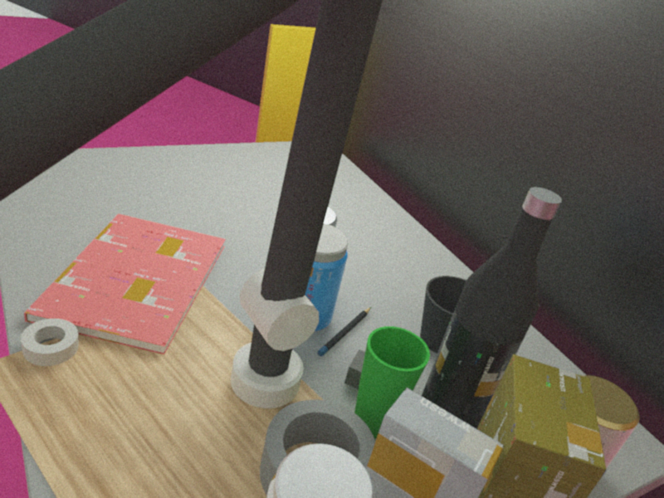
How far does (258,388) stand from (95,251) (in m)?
0.34

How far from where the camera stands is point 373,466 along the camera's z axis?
489 millimetres

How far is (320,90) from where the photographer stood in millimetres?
478

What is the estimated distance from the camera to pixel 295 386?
2.141 feet

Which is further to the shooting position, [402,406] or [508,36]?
[508,36]

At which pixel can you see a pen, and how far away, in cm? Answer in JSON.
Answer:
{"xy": [343, 333], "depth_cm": 77.2}

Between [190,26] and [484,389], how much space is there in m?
0.47

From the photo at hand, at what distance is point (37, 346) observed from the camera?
2.090ft

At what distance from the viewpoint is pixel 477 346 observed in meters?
0.59

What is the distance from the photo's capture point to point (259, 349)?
62.6 centimetres

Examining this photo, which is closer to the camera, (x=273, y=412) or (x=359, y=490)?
(x=359, y=490)

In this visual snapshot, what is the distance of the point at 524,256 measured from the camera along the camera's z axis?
0.55 m

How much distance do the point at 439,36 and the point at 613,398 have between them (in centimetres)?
70.3

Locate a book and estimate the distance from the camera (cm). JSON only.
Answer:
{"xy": [131, 283], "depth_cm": 76.2}

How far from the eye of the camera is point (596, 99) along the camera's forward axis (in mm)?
799

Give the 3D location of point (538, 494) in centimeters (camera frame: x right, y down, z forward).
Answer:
(16.4, 19.5, 46.3)

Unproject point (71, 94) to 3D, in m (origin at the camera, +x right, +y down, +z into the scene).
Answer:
(-0.118, -0.070, 0.265)

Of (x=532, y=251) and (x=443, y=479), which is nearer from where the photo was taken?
(x=443, y=479)

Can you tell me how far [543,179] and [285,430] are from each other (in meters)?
0.56

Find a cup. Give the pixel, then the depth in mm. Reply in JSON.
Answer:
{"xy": [385, 377], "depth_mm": 588}
